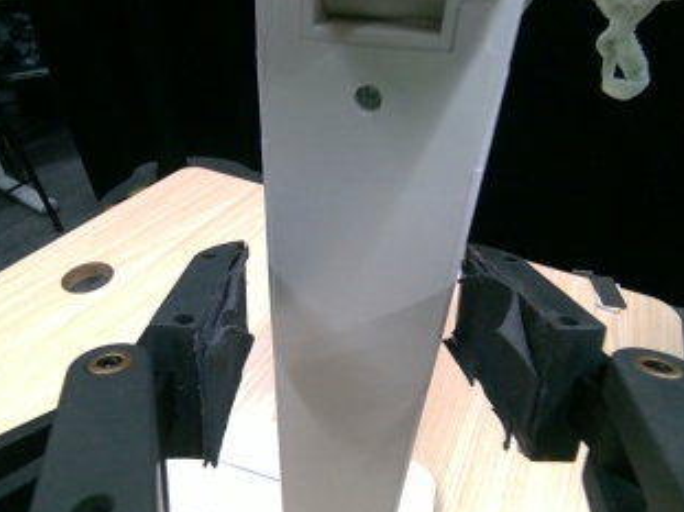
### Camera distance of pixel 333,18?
Somewhere near 8.7 cm.

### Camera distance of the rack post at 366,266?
Somewhere near 11.0 cm.

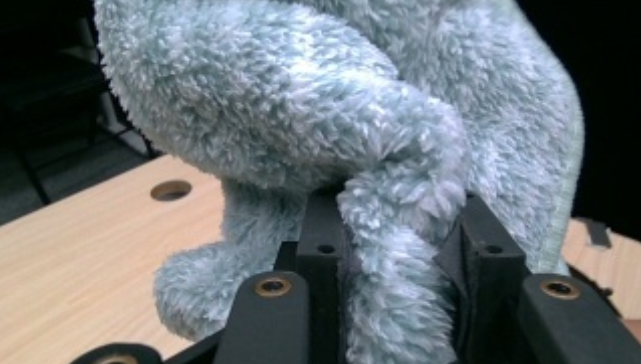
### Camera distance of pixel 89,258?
Somewhere near 45.1 cm.

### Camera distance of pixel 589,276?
Somewhere near 41.2 cm.

